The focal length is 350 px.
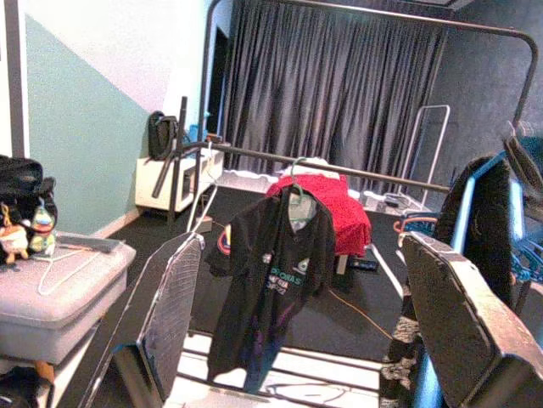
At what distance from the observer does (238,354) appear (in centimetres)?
111.4

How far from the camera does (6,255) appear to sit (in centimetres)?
105.4

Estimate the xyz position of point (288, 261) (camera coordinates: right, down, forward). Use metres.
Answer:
(0.043, 0.165, 0.980)

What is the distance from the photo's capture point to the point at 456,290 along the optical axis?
80 mm

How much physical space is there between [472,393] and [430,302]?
0.077 feet

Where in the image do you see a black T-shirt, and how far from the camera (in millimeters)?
(277, 271), 994 millimeters

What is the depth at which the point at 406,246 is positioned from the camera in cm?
10.5

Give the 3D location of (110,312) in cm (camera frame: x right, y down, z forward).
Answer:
(-3.6, 2.4, 7.5)

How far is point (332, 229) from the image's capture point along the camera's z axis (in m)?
0.983

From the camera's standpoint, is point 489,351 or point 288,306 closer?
point 489,351

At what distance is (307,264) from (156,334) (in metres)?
0.933

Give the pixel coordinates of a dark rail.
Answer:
(339, 170)

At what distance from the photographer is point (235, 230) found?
3.044ft

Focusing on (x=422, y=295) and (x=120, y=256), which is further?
(x=120, y=256)

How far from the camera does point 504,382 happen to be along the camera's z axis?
0.065 m

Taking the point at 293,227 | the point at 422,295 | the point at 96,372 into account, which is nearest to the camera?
the point at 96,372

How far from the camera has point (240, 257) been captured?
37.38 inches

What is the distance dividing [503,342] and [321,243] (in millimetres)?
909

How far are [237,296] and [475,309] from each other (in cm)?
106.6
